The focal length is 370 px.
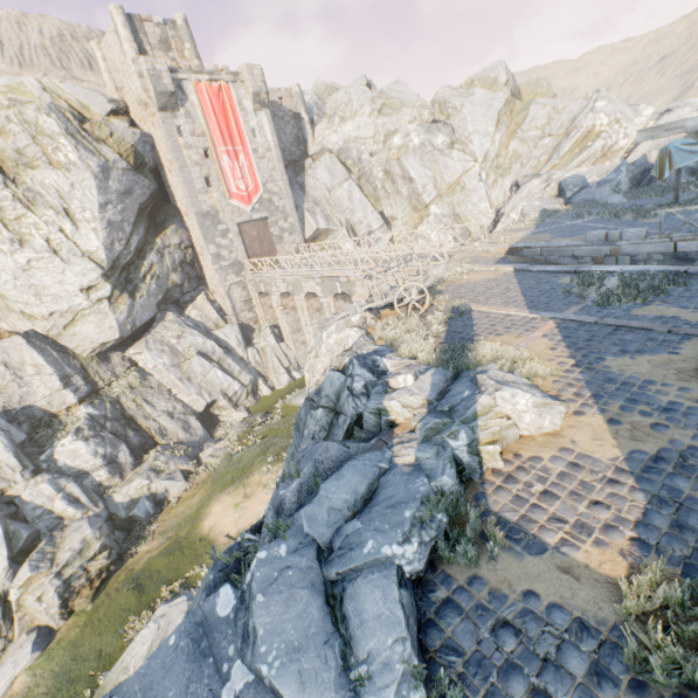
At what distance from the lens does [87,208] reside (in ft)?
73.1

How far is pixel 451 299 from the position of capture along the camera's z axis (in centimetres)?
1320

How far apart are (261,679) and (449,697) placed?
1.73 metres

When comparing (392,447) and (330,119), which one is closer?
(392,447)

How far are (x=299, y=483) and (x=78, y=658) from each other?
563 inches

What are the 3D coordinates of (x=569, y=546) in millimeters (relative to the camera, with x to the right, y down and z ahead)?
(2520, 2246, 4281)

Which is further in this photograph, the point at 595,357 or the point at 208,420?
the point at 208,420

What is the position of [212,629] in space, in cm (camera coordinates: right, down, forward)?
(-148, 304, 416)

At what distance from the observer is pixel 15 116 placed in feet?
70.1

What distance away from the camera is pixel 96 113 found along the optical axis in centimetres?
2500

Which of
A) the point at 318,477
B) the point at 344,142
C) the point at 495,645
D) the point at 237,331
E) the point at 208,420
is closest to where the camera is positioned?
the point at 495,645

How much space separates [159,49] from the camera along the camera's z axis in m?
28.6

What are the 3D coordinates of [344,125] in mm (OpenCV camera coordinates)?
(-435, -21872, 36081)

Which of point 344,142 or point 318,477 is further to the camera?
point 344,142

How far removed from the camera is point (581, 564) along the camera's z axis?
4076 mm

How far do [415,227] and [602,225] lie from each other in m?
18.9

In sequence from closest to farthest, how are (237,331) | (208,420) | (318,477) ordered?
(318,477) → (208,420) → (237,331)

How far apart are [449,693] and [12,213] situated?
28651 mm

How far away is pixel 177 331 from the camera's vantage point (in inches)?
1022

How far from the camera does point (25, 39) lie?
69505mm

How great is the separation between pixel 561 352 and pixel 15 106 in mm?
33395

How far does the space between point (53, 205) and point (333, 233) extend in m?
20.9

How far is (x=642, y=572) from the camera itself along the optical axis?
3.70 meters
